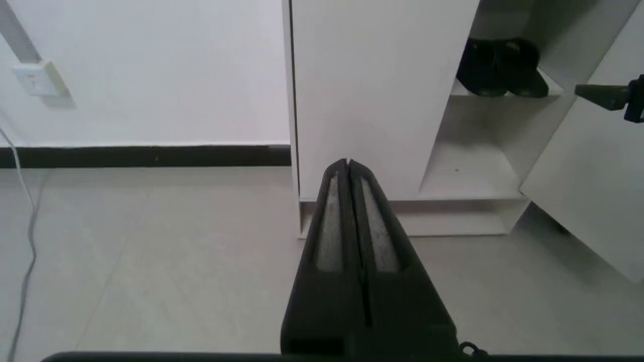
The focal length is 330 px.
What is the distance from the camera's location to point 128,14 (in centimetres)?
57.6

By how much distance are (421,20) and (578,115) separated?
29.4cm

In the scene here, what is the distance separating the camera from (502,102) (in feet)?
2.23

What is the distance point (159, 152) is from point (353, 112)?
0.52 meters

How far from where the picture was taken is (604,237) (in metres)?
0.48

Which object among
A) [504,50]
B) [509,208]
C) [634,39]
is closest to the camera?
[634,39]

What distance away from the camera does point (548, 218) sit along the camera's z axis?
2.397 feet

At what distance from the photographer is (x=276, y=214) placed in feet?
2.35

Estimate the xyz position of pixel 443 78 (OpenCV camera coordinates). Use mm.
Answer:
(163, -141, 434)

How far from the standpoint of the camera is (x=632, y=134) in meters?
0.42

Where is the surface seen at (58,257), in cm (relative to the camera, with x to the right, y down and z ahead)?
(-51.4, 14.4, 63.6)

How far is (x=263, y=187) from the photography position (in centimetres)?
76.1

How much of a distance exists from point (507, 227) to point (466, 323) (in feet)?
0.80

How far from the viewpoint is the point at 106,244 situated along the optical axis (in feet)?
2.15

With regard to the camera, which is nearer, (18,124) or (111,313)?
(111,313)

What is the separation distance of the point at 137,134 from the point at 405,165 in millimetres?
595

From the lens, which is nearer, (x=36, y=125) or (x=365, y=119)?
(x=365, y=119)

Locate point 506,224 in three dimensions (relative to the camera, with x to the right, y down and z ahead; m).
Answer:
(0.397, 0.086, 0.694)

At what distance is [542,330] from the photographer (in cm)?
56.9

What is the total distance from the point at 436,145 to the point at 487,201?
7.79 inches

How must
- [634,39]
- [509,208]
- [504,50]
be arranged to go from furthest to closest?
[509,208]
[504,50]
[634,39]

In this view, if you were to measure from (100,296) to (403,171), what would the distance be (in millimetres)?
585

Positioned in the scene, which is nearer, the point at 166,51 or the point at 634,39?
the point at 634,39
